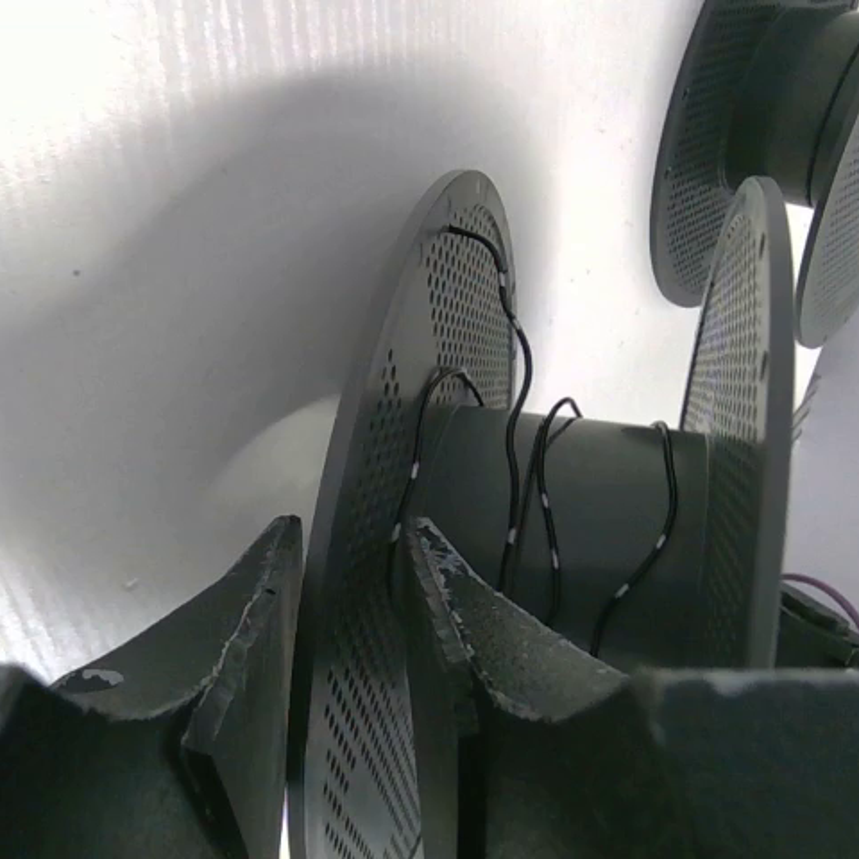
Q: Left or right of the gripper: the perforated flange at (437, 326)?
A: Pretty sure it's right.
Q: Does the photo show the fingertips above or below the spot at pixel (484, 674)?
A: In the photo, the fingertips are above the spot at pixel (484, 674).
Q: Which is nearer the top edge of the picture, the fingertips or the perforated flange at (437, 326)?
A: The perforated flange at (437, 326) is nearer the top of the picture than the fingertips.
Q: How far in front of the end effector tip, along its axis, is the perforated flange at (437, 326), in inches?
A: 2.2 inches from the fingertips.
